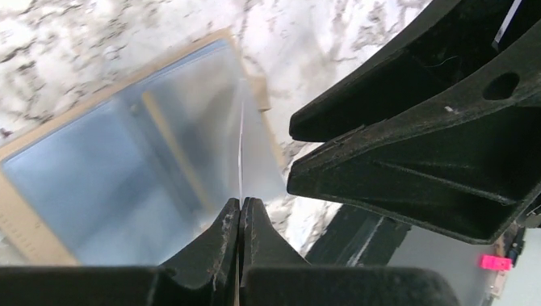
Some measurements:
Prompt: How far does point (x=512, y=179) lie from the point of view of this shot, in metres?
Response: approximately 0.120 metres

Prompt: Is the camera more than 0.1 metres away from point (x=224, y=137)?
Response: yes

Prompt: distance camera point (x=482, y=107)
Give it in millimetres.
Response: approximately 102 millimetres

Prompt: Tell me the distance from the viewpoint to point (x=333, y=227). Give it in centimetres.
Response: approximately 32.7 centimetres

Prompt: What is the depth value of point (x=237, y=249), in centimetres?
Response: approximately 9.2 centimetres

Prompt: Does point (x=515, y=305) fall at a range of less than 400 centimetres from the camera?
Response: yes

